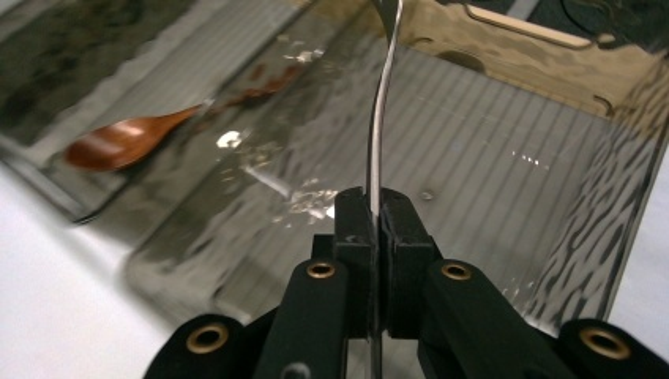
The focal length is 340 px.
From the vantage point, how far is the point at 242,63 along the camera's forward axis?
286mm

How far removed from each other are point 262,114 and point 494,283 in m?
0.191

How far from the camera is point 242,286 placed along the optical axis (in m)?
0.202

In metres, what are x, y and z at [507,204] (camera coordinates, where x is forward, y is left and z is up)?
(0.204, -0.103, -0.009)

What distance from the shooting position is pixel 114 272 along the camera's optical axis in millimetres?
215

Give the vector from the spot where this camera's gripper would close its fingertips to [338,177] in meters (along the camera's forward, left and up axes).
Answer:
(0.113, 0.006, 0.014)

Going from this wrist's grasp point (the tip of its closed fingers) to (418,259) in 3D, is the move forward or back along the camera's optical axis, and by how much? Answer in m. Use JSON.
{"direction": "back", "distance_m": 0.038}

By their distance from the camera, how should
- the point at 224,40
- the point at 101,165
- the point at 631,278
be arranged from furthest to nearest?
the point at 224,40 > the point at 101,165 > the point at 631,278

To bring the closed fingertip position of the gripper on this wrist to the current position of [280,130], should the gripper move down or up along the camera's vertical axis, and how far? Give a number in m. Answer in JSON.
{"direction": "up", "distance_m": 0.049}

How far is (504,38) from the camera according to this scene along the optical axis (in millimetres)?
252

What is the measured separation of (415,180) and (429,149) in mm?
26

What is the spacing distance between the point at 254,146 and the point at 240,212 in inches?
2.02

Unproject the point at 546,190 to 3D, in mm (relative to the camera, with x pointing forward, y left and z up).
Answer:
(205, -128, -1)

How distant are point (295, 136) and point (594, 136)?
0.194 m

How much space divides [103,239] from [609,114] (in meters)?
0.342

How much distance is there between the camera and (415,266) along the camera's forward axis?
0.244 ft

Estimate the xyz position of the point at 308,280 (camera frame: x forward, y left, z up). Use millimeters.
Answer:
(68, 5, -18)

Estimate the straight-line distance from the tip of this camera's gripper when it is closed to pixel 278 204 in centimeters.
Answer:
11.9

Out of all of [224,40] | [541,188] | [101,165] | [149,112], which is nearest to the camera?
[541,188]

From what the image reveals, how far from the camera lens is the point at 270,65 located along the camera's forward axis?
0.281 m

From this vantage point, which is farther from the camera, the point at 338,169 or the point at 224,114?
the point at 224,114

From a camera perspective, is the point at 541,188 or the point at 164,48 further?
the point at 164,48

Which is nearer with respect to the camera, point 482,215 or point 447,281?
point 447,281

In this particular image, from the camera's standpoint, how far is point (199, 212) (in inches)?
8.91

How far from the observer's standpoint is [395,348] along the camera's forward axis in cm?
17.3

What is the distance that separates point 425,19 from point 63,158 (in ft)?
0.922

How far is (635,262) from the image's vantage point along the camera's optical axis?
178mm
